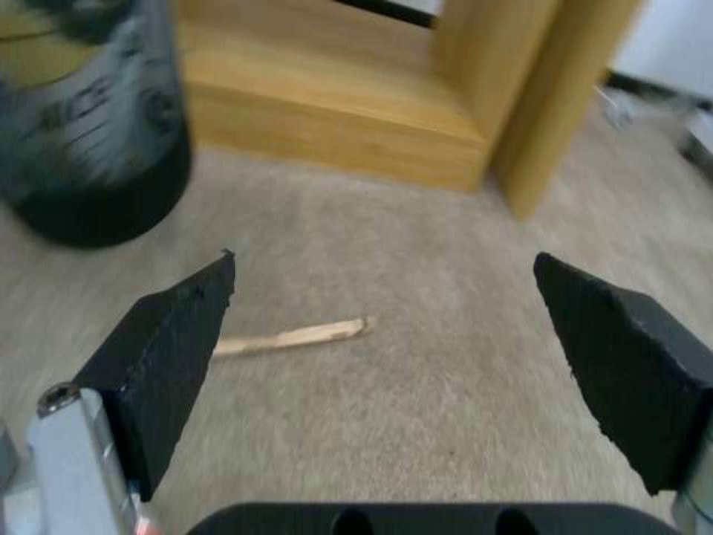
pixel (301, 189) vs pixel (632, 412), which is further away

Pixel (301, 189).

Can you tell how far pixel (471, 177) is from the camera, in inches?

27.9 in.

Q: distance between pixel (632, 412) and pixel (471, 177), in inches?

26.0 in.

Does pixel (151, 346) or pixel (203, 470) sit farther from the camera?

Pixel (203, 470).

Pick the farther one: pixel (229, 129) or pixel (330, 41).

Pixel (330, 41).

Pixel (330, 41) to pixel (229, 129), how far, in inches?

10.7 in.

